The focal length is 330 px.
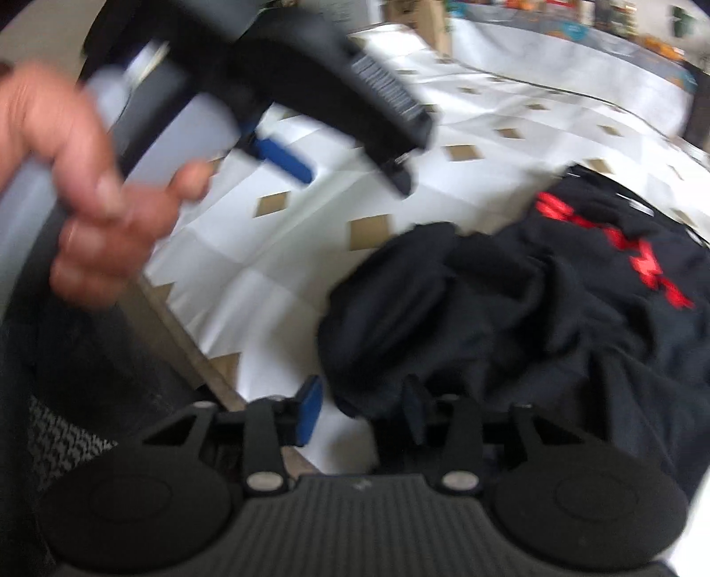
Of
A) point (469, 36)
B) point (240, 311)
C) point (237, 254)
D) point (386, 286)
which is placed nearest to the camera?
point (386, 286)

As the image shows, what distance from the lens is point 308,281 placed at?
0.28 m

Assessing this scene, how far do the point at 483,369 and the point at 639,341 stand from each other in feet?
0.47

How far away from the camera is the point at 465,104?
56.8cm

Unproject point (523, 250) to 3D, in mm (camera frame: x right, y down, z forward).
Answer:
(128, -45, 240)

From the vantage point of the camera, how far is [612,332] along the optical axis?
20.1cm

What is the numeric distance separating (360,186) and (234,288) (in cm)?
18.1

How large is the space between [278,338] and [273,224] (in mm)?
162

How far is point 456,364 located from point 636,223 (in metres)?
0.26

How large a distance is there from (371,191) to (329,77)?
267mm

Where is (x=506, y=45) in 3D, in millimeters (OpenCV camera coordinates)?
(682, -1249, 1092)

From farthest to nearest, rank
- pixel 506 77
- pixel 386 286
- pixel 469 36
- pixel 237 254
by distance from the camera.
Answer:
pixel 469 36 > pixel 506 77 > pixel 237 254 > pixel 386 286

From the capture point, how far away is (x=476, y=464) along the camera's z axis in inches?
2.41

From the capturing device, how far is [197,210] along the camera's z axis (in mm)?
413

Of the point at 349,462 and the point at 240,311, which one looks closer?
the point at 349,462

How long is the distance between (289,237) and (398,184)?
0.18 m

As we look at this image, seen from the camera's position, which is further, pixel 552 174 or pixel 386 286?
pixel 552 174

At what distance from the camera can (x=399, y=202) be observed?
32.8cm

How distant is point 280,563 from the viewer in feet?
0.12

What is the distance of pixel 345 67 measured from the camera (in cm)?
8.5

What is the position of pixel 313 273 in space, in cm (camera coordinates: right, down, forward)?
(-4.4, -3.0, 28.6)

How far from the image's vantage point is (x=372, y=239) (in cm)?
30.0

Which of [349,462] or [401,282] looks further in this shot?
[401,282]
